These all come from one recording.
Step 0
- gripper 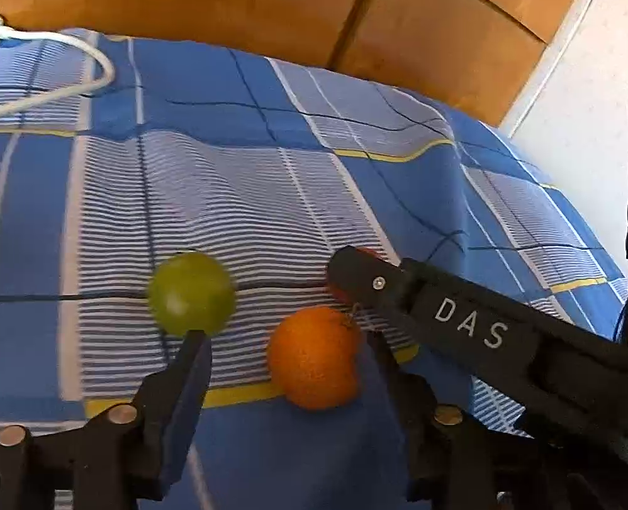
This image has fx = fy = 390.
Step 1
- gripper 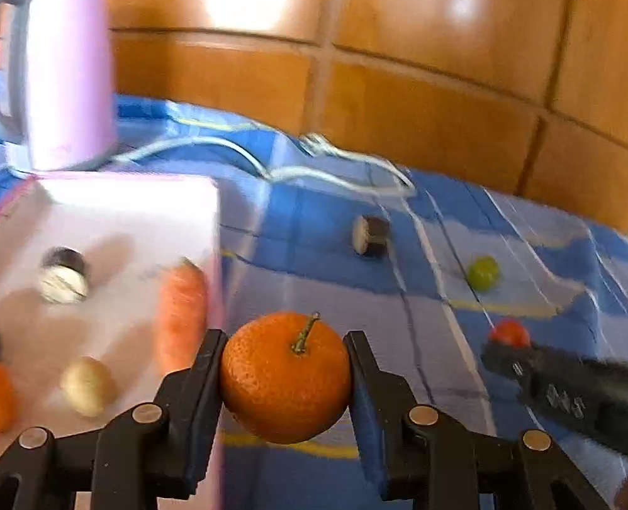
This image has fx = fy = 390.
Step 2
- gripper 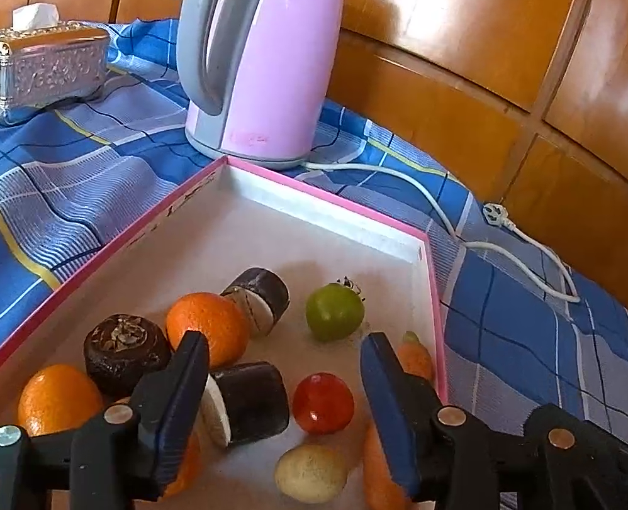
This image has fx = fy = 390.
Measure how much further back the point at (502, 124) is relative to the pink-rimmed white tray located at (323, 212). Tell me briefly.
Roughly 14.8 cm.

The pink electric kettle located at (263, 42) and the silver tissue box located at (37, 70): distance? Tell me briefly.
26.2 cm or so.

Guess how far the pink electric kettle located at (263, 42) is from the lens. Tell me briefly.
The pink electric kettle located at (263, 42) sits about 30.5 cm away.

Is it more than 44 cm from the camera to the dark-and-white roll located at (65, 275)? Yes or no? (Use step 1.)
no

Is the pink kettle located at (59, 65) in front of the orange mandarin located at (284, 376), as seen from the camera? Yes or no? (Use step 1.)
no

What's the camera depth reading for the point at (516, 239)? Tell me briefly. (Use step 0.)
The camera is 31.4 cm from the point at (516, 239).

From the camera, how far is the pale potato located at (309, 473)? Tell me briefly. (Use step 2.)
That's 13.1 cm.

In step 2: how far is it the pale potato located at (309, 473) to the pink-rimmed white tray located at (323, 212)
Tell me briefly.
Straight line: 22.4 cm.

